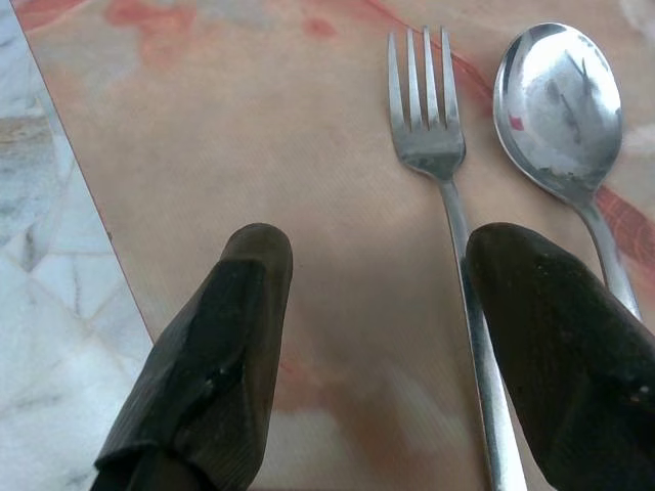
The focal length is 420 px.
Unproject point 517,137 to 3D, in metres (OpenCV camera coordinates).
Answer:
(0.059, -0.031, 0.128)

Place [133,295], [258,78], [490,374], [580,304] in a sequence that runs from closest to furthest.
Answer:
[580,304] < [490,374] < [133,295] < [258,78]

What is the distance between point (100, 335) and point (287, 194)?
69 mm

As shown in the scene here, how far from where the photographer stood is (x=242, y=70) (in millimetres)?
156

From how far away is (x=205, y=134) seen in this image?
0.144 metres

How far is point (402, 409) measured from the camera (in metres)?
0.105

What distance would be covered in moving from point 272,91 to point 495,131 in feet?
0.263

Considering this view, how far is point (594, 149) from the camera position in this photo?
12.8cm

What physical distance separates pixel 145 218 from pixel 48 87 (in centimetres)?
7.6

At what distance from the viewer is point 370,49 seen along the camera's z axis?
15.8 cm

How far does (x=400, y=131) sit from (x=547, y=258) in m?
0.077

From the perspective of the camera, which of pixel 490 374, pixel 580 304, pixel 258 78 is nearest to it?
pixel 580 304

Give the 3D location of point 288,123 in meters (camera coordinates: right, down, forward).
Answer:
(-0.014, -0.040, 0.145)

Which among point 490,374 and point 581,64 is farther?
point 581,64

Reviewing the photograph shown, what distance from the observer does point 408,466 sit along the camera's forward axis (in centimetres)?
10.0

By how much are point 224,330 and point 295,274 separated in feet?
0.203

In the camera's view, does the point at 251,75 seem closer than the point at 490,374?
No

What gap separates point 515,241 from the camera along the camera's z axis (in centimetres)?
8.4

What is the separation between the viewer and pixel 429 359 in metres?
0.110

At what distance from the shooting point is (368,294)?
0.118 meters

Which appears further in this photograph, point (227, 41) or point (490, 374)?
point (227, 41)

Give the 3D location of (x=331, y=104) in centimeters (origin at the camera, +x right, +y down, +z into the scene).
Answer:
(0.1, -4.8, 14.8)
